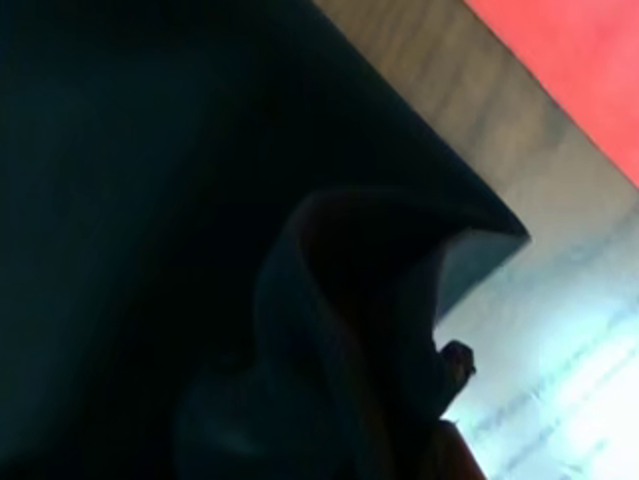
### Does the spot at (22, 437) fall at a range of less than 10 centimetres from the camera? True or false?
False

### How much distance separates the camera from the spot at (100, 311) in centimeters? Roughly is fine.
23 centimetres

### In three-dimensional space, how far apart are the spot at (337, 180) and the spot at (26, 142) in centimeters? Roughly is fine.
10 centimetres

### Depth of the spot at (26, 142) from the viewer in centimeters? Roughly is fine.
22 centimetres

